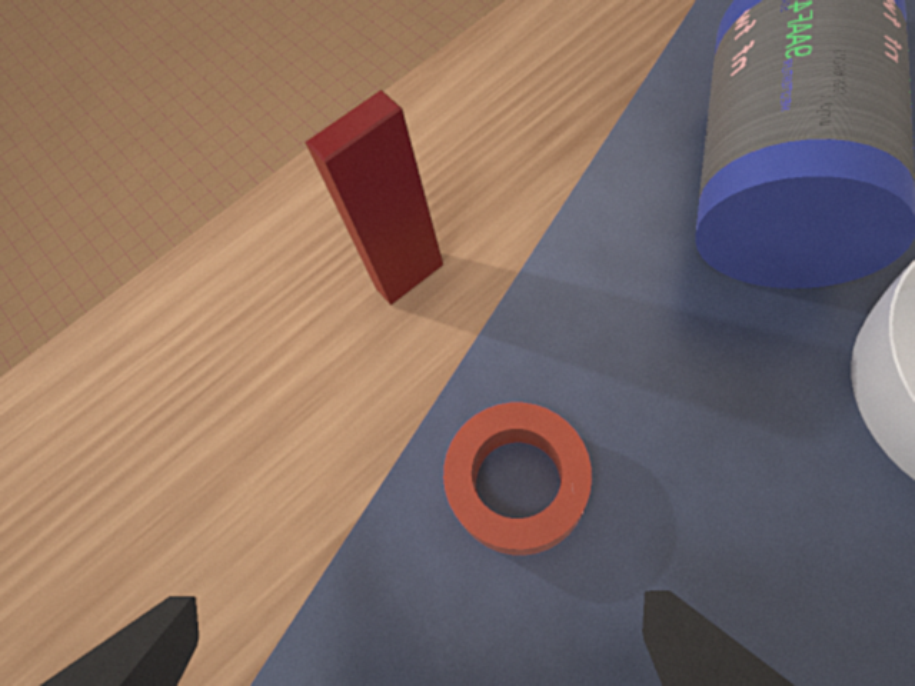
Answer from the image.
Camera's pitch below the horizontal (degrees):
65
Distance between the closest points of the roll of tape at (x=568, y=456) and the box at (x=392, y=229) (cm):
7.0
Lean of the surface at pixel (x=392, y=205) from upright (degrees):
0
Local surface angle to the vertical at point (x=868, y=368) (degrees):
4
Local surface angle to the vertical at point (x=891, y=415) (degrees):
4
